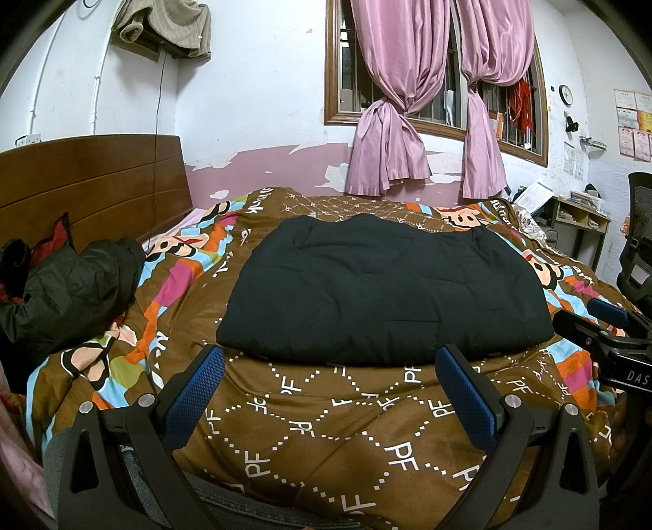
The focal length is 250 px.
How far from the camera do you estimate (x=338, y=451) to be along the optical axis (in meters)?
0.189

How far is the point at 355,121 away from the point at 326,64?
0.403 meters

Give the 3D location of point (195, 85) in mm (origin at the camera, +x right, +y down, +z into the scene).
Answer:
(-795, -1140, 1027)

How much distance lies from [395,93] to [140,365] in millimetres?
1588

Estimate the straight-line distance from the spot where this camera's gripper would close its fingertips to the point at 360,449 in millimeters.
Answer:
140

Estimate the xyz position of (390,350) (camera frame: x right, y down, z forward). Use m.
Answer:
(0.075, 0.089, 0.280)

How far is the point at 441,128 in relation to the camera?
122.9cm

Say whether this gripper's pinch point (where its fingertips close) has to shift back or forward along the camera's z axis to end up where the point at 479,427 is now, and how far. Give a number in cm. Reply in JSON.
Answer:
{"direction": "back", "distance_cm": 7.1}

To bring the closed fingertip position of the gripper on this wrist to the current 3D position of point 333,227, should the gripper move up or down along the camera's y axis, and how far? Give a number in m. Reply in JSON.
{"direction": "up", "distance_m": 0.114}

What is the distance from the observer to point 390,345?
27.8 cm

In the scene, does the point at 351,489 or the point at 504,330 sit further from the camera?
the point at 504,330

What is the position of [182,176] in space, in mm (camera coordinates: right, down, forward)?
(-838, -569, 1192)

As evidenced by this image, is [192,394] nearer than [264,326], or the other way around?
[192,394]

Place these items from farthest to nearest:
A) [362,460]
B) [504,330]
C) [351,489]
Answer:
[504,330] → [362,460] → [351,489]

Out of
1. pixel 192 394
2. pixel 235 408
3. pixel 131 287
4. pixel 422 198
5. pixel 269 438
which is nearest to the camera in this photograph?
pixel 192 394

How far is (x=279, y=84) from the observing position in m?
1.096

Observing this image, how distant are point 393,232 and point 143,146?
1135mm

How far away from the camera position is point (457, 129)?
48.32 inches

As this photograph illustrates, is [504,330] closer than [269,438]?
No

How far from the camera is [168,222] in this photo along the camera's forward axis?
105.9cm

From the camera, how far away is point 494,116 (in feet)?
3.818

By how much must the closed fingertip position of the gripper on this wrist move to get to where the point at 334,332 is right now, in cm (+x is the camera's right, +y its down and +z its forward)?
(0.8, 3.0, 14.2)

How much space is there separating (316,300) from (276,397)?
0.132 metres

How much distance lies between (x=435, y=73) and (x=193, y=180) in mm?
1601

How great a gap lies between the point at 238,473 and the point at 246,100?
1.568 metres

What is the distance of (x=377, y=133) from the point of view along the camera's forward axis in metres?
1.186

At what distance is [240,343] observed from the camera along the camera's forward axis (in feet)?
0.884
